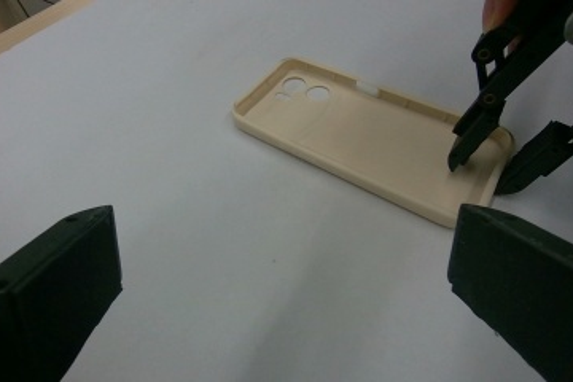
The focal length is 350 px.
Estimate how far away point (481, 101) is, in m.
0.17
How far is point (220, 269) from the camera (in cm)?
18.3
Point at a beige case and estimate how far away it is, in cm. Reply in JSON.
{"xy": [374, 136], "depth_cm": 22.9}
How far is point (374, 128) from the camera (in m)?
0.23
